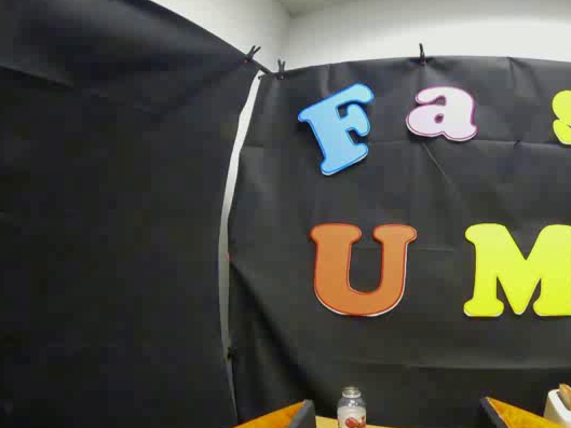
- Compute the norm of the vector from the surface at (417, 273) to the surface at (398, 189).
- About 299mm.
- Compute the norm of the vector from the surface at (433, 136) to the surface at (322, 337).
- About 794mm.
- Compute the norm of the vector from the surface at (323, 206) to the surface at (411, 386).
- About 676mm.
